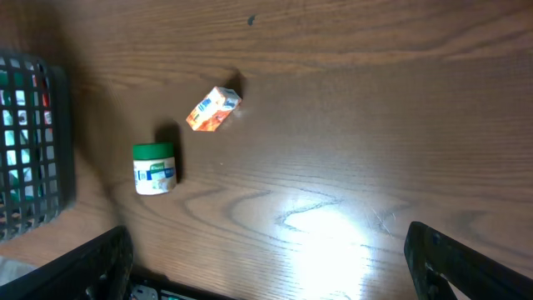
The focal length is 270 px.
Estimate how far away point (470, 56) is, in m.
0.309
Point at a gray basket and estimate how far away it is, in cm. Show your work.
Position in the image: (37, 184)
Edges: (37, 57), (37, 226)
Span in the image = 226 - 57 = 169 px
Real span ≈ 34.4 cm
Depth = focal length * real span / span in the image = 270 * 34.4 / 169 = 55.0 cm
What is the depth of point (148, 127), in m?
0.509
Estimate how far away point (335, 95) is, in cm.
37.2
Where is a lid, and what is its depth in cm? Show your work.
Position in the image: (160, 150)
Edges: (132, 152), (172, 150)
Span in the image = sqrt((172 - 132)^2 + (152 - 150)^2) = 40 px
Real span ≈ 6.4 cm
Depth = focal length * real span / span in the image = 270 * 6.4 / 40 = 43.2 cm
